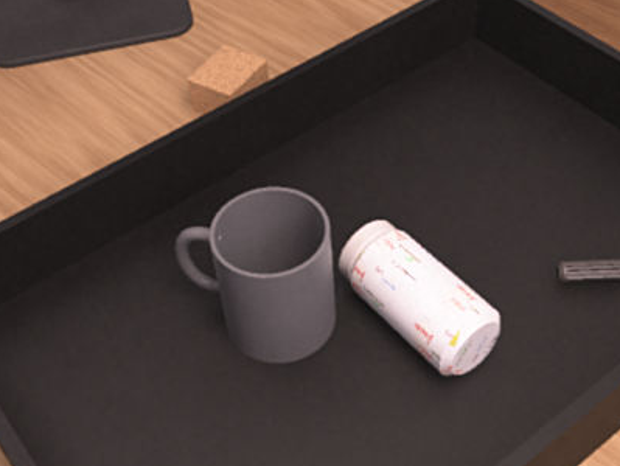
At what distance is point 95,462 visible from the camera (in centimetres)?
70.1

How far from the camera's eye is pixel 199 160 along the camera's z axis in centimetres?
84.8

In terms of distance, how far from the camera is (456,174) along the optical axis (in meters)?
0.867

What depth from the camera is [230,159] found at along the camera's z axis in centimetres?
87.2

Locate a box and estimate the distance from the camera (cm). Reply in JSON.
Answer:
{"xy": [226, 78], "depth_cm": 91.6}

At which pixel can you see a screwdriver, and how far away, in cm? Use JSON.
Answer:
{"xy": [616, 269], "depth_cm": 76.6}

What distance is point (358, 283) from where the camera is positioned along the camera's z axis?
29.43 inches

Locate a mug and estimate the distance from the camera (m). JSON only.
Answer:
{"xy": [266, 246], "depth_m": 0.771}

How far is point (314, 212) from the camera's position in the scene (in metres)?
0.720
